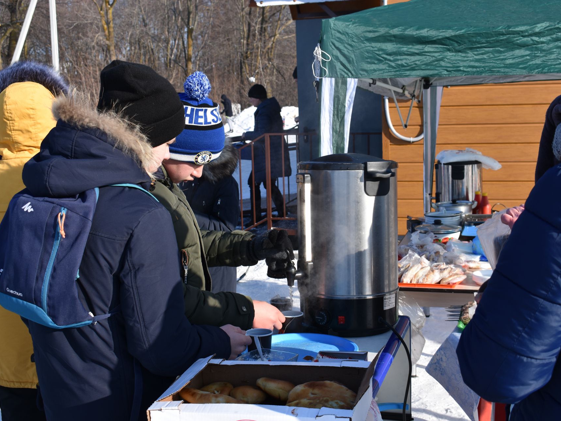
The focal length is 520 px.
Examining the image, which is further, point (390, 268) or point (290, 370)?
point (390, 268)

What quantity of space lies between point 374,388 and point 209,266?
1.22 meters

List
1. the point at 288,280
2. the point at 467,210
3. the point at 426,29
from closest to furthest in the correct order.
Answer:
1. the point at 288,280
2. the point at 426,29
3. the point at 467,210

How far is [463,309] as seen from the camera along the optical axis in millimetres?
2718

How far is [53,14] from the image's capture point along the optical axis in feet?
29.5

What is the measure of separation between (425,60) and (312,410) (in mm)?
2766

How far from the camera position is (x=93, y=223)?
3.96 feet

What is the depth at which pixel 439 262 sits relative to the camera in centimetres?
283

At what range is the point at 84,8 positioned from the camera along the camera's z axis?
20100 millimetres

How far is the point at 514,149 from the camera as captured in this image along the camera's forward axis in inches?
265

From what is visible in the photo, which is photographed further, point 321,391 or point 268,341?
point 268,341

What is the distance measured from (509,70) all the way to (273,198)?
535 cm

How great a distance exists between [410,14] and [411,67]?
0.40 meters

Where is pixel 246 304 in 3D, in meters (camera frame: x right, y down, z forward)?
(-0.10, 0.28, 1.56)

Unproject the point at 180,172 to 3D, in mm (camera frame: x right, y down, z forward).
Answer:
(-365, -138, 1910)

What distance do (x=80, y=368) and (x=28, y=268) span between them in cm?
29

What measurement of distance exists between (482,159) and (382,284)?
3.35 meters

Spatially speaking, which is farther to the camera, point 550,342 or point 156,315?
point 156,315

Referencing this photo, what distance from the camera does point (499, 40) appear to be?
316 cm

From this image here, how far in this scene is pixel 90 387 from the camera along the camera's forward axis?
1.31 metres

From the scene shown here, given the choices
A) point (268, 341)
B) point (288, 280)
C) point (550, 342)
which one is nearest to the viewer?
point (550, 342)

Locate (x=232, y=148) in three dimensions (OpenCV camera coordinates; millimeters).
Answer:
(-310, -402, 3362)

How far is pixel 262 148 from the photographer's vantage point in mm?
8345
